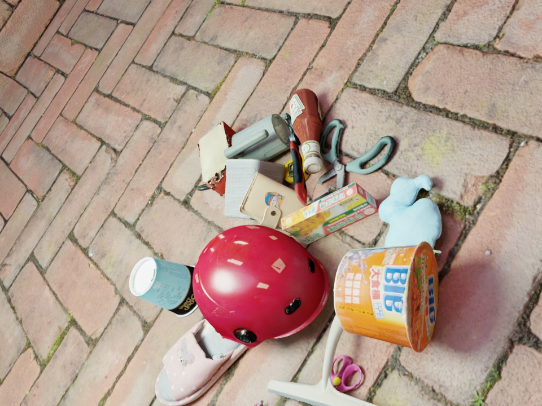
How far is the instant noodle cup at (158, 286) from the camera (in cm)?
104.5
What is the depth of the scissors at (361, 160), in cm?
97.5
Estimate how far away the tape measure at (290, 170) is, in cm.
103.0
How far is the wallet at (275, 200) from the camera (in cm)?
96.8
